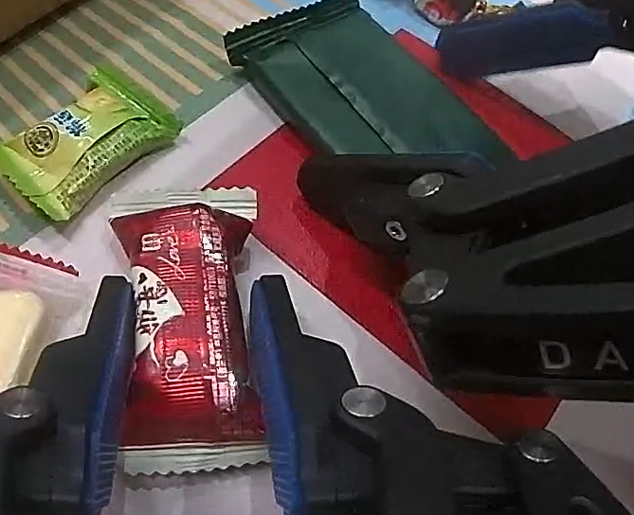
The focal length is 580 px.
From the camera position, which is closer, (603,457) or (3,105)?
(603,457)

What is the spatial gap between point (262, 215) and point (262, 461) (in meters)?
0.062

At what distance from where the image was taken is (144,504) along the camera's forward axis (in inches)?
4.31

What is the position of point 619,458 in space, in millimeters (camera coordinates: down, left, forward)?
(53, -78, 127)

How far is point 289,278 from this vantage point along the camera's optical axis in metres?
0.140

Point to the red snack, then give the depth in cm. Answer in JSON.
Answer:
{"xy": [188, 334], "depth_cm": 10.9}

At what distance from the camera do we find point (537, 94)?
0.185 meters

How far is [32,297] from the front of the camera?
11.6 centimetres

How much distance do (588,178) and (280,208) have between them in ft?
0.275

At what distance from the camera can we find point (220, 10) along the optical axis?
18.4 cm

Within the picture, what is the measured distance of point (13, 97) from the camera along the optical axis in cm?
15.3

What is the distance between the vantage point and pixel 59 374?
0.281 ft

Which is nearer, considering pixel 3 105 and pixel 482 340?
pixel 482 340

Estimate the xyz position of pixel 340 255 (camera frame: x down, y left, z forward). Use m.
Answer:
(0.000, -0.006, 0.145)

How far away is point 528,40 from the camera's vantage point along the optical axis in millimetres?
153

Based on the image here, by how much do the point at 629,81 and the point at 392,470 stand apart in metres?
0.192

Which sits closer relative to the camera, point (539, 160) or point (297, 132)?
point (539, 160)
